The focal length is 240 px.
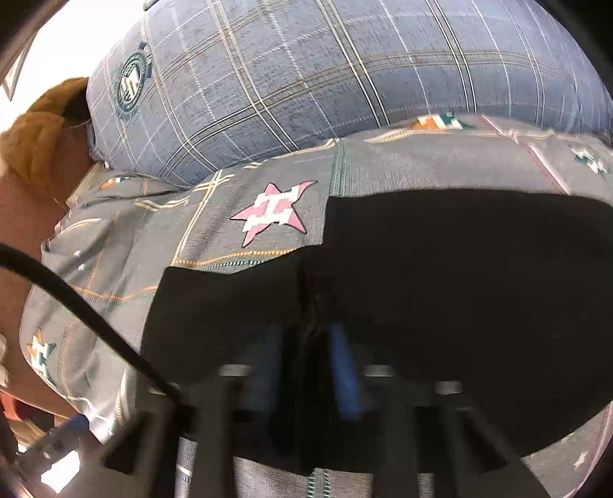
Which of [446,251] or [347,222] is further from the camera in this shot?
[347,222]

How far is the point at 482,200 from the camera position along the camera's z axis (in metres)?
0.142

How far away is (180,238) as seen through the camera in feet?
0.978

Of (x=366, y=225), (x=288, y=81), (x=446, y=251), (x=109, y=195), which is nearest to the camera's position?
(x=446, y=251)

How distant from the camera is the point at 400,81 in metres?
0.233

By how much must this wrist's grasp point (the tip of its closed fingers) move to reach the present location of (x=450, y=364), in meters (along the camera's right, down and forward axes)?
(0.077, 0.018, -0.030)

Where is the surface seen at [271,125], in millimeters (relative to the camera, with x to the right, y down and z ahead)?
(-50, -212, 317)

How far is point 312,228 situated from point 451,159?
16.0 cm

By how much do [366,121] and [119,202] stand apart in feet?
1.568

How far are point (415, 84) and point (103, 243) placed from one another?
0.566 m

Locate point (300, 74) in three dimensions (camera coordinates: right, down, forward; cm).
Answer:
(-0.4, -26.5, 25.3)

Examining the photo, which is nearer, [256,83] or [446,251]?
[446,251]

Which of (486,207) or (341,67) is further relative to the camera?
(341,67)

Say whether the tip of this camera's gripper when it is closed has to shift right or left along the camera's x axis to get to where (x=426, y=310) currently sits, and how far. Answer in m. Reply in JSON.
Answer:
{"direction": "right", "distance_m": 0.067}

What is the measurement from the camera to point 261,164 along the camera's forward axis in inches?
13.17

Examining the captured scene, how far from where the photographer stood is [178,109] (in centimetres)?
30.6

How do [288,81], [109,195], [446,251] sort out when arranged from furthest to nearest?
[109,195], [288,81], [446,251]

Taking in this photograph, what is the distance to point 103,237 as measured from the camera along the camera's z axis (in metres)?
0.312

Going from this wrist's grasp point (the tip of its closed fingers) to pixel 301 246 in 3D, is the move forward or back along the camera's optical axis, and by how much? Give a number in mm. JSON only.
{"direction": "forward", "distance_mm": 59}

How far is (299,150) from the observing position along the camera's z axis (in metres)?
0.324

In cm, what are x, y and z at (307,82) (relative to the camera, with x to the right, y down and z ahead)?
(0.6, -25.4, 26.0)

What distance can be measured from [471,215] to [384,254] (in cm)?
7.9

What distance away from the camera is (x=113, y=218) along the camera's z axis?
1.064 feet

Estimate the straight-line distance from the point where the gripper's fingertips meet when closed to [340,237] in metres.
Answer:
0.066

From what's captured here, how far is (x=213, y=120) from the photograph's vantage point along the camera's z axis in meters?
0.316

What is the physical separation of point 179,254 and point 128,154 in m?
0.340

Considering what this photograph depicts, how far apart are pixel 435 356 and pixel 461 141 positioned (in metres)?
0.238
